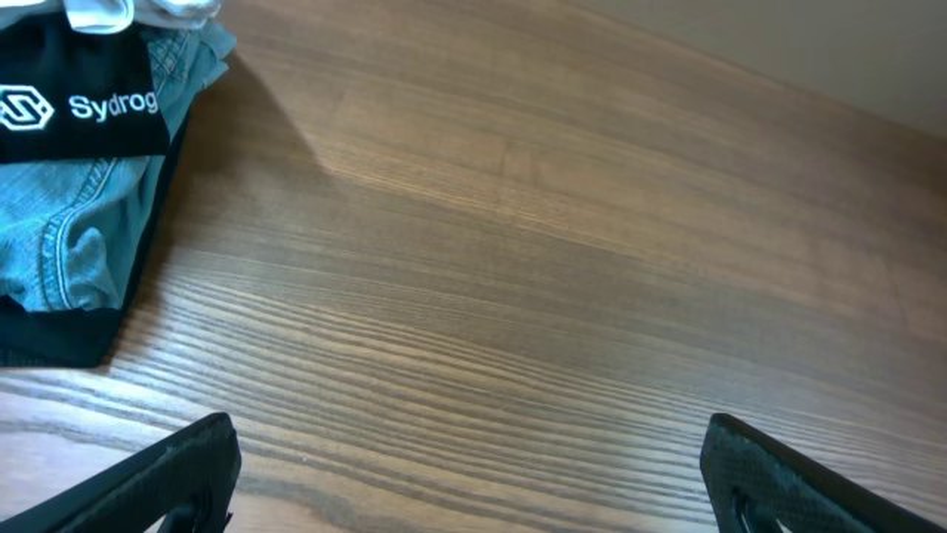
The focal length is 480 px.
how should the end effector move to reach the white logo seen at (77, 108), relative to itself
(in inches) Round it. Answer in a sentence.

My fingers reach the white logo seen at (77, 108) once I move 9 in left, 1 in up and 8 in forward.

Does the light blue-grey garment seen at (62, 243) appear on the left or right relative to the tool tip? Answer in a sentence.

To line up with the light blue-grey garment seen at (62, 243), the gripper must shift left.

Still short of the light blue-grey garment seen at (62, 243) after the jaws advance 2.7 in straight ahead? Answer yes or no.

yes

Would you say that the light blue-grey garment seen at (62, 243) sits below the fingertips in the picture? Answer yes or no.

No.

